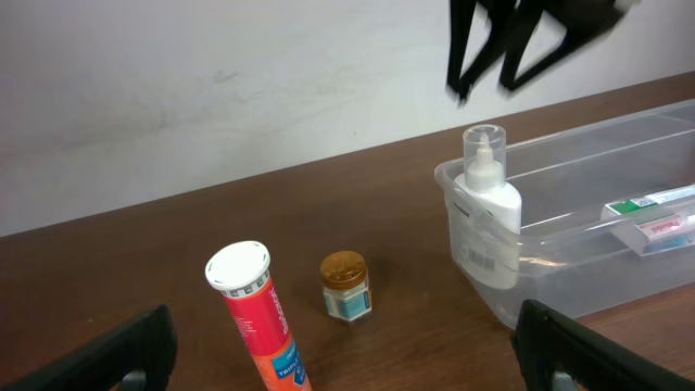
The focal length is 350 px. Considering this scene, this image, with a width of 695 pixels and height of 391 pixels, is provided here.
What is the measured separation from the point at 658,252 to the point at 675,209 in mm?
40

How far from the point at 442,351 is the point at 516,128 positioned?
472 millimetres

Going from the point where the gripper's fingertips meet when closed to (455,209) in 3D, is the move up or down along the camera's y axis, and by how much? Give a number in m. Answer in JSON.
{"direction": "up", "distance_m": 0.023}

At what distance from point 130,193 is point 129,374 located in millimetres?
603

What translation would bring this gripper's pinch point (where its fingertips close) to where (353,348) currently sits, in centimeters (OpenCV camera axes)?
(0.5, 8.9, 18.9)

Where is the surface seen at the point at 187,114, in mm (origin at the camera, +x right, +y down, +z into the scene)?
(-253, -128, 551)

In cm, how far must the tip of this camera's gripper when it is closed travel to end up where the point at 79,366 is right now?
5.8

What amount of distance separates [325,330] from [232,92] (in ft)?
1.33

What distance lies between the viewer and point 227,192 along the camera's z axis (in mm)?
576

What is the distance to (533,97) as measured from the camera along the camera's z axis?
67.3 cm

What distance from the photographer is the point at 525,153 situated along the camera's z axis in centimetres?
32.7

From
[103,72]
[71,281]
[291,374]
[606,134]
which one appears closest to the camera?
[291,374]

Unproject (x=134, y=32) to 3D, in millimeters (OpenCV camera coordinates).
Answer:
(-299, -229, 487)

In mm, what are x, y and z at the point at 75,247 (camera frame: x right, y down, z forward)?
(-396, 74, 505)

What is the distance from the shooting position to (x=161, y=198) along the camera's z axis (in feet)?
1.98

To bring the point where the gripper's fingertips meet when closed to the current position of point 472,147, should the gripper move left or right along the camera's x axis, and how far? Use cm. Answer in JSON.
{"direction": "right", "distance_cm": 9.2}

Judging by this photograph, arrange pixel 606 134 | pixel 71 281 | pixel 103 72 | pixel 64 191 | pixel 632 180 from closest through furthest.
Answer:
pixel 606 134, pixel 632 180, pixel 71 281, pixel 103 72, pixel 64 191

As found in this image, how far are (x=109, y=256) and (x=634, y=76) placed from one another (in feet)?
3.22

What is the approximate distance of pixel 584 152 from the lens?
33.8 centimetres

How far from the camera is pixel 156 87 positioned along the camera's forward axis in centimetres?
52.4

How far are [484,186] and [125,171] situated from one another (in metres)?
0.56

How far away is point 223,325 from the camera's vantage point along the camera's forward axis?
32.9cm

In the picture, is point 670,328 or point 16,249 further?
point 16,249

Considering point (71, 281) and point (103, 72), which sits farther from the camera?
point (103, 72)

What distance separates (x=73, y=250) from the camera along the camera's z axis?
0.50 m

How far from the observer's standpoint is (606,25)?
0.22 m

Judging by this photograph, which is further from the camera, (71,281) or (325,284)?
(71,281)
